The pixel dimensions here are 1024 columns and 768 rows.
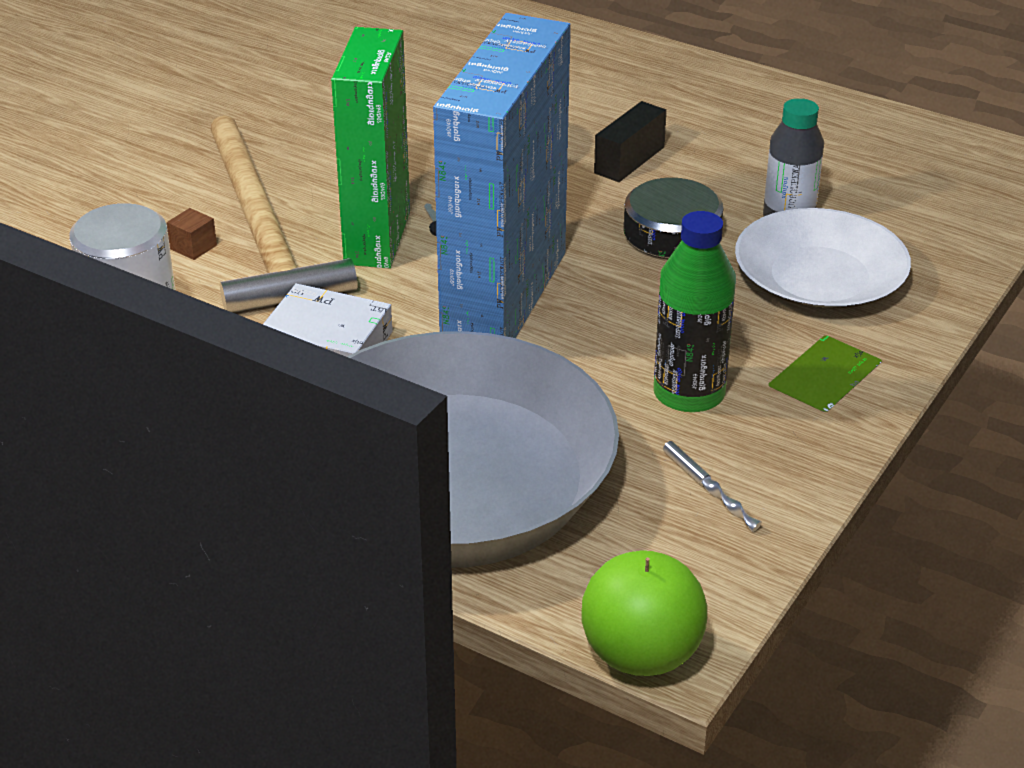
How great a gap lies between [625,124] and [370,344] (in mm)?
374

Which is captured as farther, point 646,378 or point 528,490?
point 646,378

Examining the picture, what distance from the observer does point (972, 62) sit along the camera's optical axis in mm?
3226

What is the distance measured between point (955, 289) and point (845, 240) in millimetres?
104

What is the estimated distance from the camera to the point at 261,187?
162.1 centimetres

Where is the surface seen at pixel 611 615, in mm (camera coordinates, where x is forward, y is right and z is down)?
(1151, 63, 145)

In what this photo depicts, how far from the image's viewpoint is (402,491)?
67.4 cm

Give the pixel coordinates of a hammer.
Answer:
[267, 236]

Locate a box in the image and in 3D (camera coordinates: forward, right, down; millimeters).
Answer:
[502, 176], at (1354, -7, -153)

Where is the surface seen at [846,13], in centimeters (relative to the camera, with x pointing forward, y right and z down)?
(337.4, 61.6, -68.2)

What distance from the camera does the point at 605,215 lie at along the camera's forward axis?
162.6 centimetres

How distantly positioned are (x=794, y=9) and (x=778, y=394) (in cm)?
210.6

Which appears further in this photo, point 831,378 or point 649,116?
point 649,116

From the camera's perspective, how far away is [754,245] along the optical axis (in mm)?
1561

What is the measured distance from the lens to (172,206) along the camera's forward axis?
64.43 inches

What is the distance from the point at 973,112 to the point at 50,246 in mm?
2570

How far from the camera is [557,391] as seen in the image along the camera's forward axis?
1387mm

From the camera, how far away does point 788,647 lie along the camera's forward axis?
83.17 inches
